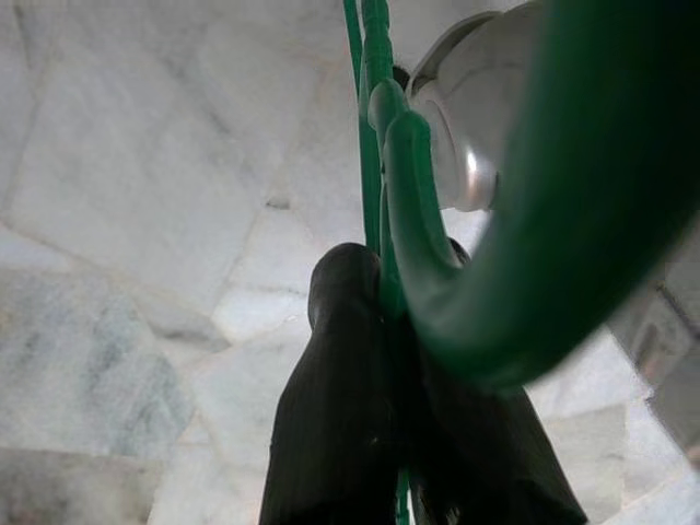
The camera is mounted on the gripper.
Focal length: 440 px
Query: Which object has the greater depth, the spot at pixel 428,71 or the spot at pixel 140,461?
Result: spot at pixel 140,461
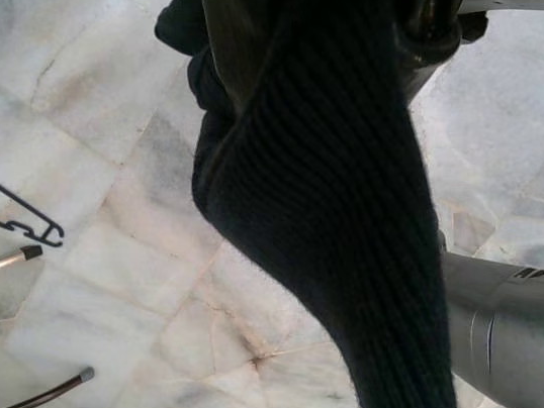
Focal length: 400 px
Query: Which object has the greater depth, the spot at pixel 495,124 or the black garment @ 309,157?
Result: spot at pixel 495,124
